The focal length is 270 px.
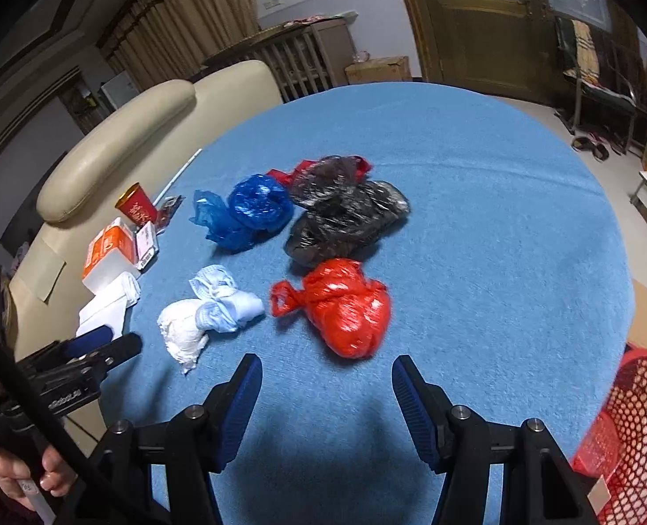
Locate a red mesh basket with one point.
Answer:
(633, 435)

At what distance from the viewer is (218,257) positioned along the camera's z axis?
1.019 feet

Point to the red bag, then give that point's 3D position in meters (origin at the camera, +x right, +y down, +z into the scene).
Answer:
(347, 307), at (0.015, 0.028, 0.168)

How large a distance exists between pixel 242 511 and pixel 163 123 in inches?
30.29

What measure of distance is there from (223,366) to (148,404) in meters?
0.11

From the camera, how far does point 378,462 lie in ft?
0.44

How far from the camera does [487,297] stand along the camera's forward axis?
0.591 feet

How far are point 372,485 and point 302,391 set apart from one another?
0.282ft

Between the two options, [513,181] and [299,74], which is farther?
[299,74]

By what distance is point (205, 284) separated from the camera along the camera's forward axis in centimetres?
24.2

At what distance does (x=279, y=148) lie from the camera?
0.46 meters

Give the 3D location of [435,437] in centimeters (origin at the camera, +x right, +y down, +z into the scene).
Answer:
(3.3, 5.0, 6.2)

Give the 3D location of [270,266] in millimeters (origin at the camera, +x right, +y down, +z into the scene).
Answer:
(-53, 4, 272)

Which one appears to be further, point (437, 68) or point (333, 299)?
point (437, 68)

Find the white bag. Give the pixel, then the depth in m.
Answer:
[183,329], 0.213 m

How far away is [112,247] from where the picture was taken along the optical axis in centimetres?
31.5

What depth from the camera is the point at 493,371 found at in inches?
5.77

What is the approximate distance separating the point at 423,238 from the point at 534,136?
0.967 feet

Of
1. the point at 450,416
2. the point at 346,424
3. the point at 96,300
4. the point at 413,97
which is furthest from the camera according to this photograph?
the point at 413,97

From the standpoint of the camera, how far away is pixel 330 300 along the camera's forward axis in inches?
6.86
